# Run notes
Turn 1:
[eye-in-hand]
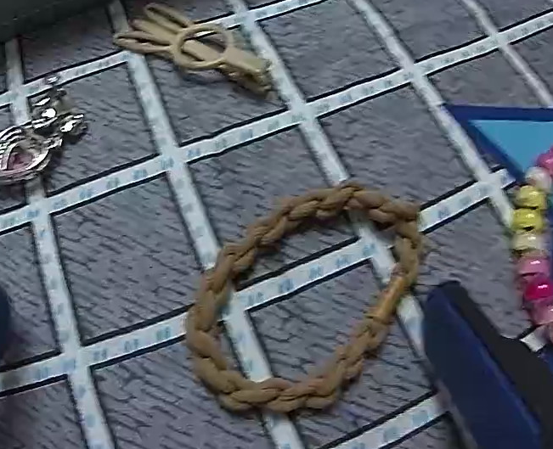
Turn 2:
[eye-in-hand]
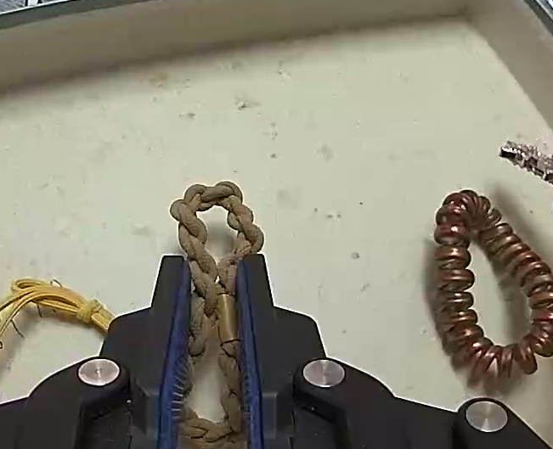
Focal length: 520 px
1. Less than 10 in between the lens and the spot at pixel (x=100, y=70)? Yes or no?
Yes
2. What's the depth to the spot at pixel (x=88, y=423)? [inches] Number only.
2.8
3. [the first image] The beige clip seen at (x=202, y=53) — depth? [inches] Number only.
6.0
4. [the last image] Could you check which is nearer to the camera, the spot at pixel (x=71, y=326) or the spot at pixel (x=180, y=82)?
spot at pixel (x=71, y=326)
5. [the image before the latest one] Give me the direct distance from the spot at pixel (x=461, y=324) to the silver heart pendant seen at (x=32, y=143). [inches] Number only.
4.8
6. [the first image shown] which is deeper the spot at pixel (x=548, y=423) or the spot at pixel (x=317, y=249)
spot at pixel (x=317, y=249)
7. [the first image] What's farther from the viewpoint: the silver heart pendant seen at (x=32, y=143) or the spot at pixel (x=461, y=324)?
silver heart pendant seen at (x=32, y=143)
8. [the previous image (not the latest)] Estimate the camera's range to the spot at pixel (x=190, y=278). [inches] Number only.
5.0
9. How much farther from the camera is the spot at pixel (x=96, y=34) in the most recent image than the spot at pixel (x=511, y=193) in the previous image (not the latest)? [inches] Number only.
1.0
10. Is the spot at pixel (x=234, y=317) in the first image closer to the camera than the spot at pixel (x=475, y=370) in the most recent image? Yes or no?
Yes
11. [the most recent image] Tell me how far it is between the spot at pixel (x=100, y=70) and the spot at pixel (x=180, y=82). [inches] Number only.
1.2
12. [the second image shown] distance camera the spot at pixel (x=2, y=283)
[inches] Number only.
5.5
